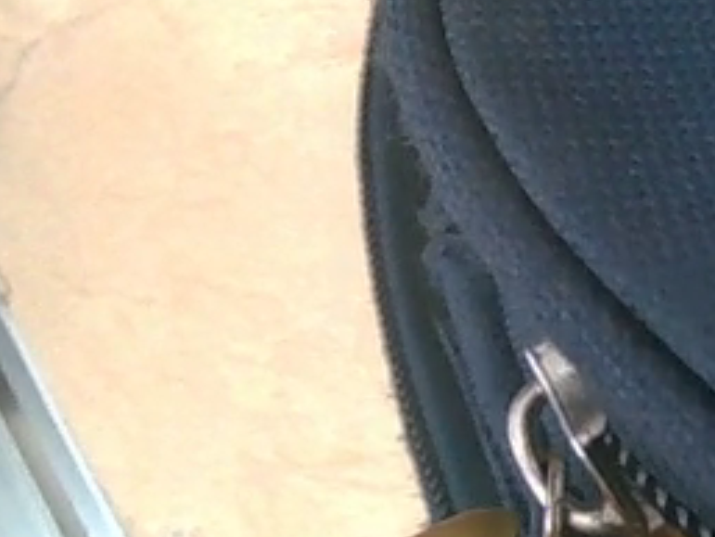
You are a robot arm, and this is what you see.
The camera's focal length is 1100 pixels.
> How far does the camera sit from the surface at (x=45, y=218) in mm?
274 mm
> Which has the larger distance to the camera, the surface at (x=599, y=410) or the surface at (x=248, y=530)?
the surface at (x=248, y=530)
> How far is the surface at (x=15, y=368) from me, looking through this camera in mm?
281 mm
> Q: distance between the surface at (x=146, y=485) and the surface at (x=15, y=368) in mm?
51 mm
